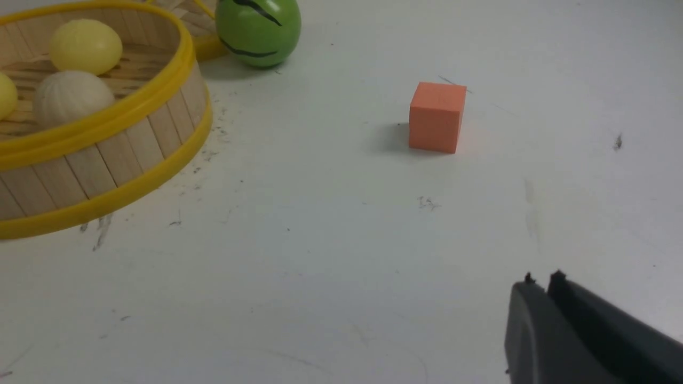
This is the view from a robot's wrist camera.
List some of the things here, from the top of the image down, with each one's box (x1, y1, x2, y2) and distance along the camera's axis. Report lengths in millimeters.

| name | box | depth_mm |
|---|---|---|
| yellow wooden basket | [0, 0, 212, 239] | 303 |
| green watermelon toy | [215, 0, 301, 67] | 410 |
| yellow ball | [49, 19, 123, 75] | 390 |
| white ball | [33, 71, 115, 129] | 327 |
| yellow ball | [0, 73, 18, 120] | 358 |
| orange cube block | [409, 82, 467, 154] | 329 |

